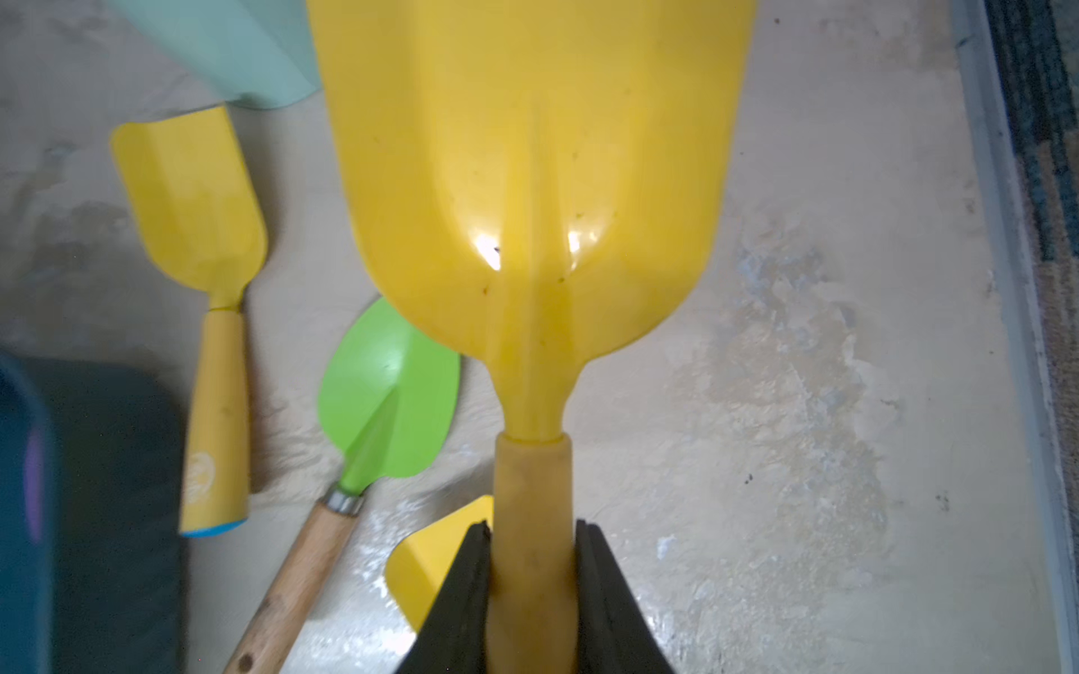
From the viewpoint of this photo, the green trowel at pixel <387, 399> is 0.204 m away.
